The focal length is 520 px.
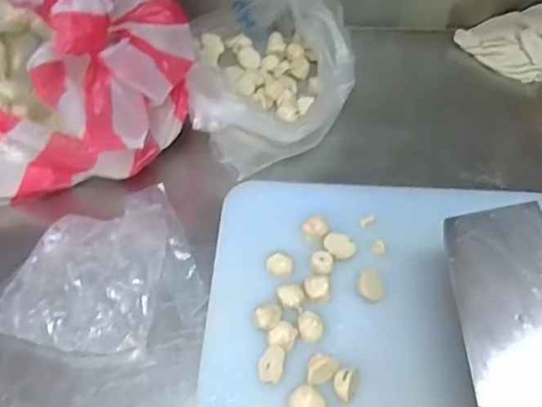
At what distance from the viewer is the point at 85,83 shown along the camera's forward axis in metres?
0.526

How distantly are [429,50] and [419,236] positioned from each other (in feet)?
1.137

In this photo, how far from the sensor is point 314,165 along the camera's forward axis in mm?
693

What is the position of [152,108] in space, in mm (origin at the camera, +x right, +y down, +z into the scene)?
(-133, -107, 586)

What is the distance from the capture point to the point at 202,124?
60.7cm

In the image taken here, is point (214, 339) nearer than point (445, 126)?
Yes

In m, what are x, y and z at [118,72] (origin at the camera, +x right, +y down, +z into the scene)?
(-0.153, -0.132, 0.523)

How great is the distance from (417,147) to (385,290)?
247 millimetres

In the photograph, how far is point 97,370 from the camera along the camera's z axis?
522 millimetres

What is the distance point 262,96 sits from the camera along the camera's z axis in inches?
27.20

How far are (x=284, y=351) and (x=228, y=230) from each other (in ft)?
0.496

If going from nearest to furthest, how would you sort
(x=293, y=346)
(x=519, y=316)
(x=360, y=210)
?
(x=519, y=316) → (x=293, y=346) → (x=360, y=210)

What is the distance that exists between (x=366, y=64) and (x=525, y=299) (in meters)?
0.450

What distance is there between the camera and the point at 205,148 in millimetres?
683

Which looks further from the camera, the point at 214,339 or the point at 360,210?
the point at 360,210

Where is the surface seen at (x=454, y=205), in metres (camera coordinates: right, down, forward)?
(0.204, 0.002, 0.576)

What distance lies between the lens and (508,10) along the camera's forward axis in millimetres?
765

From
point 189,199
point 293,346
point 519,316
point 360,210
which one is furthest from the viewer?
point 189,199

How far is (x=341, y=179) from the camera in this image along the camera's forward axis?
69.1 centimetres

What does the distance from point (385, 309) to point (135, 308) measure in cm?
24.6

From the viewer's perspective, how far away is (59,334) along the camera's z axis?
1.652 feet

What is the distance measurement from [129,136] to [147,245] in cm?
12.2

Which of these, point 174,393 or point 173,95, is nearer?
point 174,393
